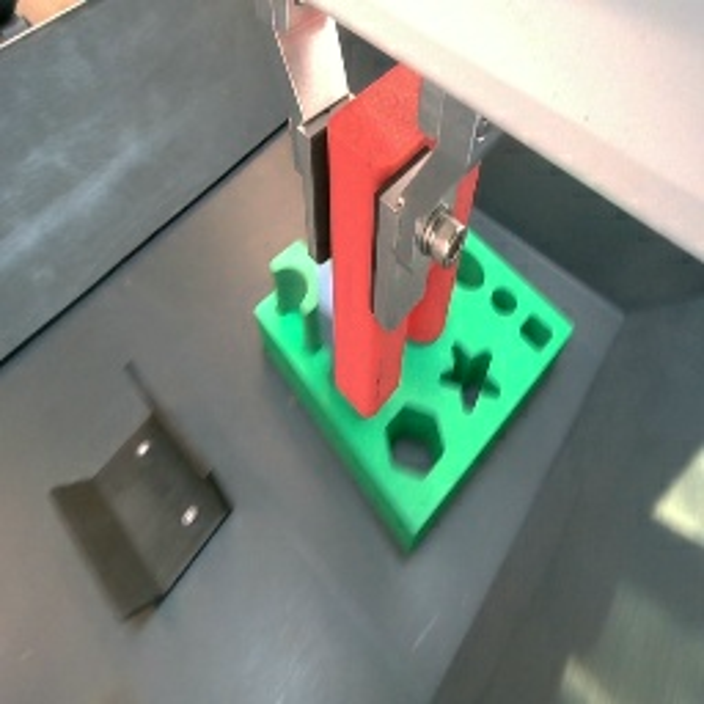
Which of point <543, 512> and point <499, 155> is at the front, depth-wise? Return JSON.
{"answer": "point <543, 512>"}
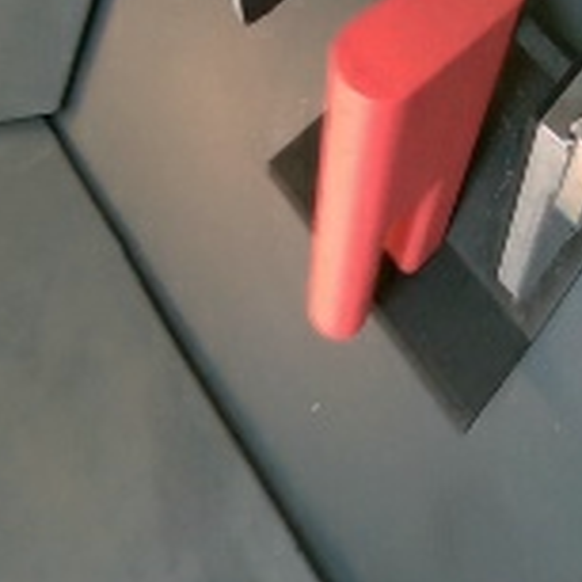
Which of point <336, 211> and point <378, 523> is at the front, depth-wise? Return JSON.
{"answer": "point <336, 211>"}
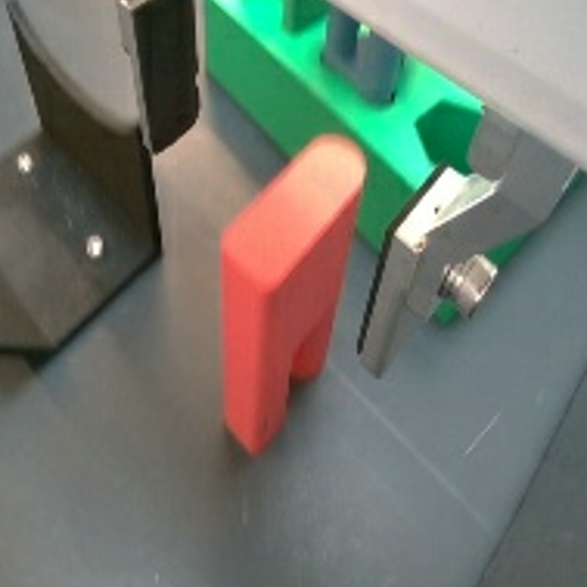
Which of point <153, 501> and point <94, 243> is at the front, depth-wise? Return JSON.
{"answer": "point <153, 501>"}
